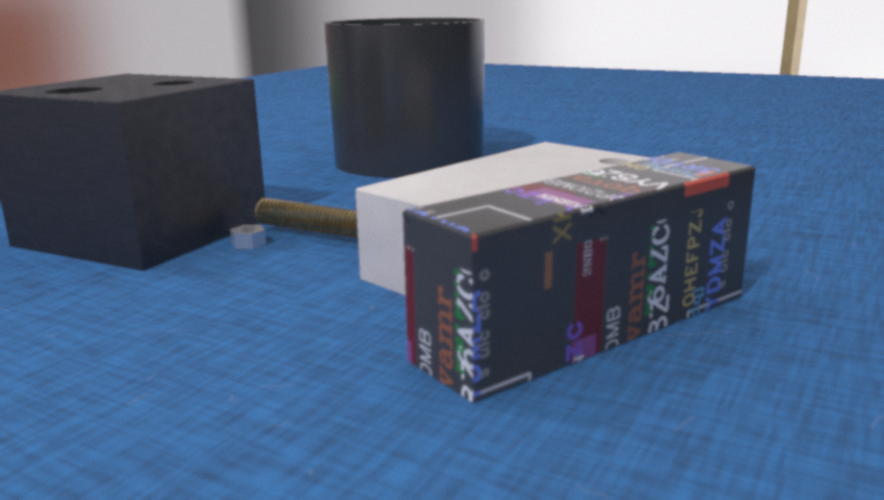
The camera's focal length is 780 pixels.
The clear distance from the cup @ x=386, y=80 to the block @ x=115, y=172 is 9 centimeters.
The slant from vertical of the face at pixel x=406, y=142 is 1 deg.
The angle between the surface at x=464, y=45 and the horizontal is 89 deg.
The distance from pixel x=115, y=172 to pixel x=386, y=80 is 17 centimeters.
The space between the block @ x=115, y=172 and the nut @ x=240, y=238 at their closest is 1 centimeter.
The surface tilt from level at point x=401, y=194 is 2 deg.
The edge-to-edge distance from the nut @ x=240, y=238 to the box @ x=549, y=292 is 13 centimeters.
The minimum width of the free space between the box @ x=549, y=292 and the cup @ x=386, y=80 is 18 centimeters.
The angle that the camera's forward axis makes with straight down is 71 deg.
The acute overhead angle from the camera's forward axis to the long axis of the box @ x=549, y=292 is 54 deg.
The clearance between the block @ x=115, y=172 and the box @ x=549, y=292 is 13 centimeters.
